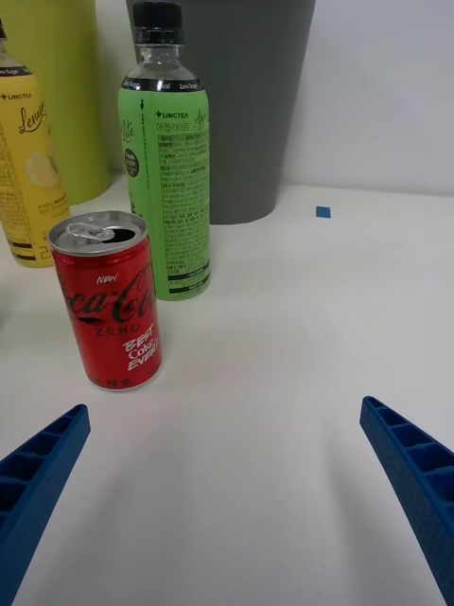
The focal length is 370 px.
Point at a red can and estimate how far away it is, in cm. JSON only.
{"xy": [108, 303], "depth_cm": 19.9}
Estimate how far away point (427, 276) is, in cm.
37.0
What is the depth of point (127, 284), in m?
0.197
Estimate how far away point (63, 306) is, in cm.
31.7
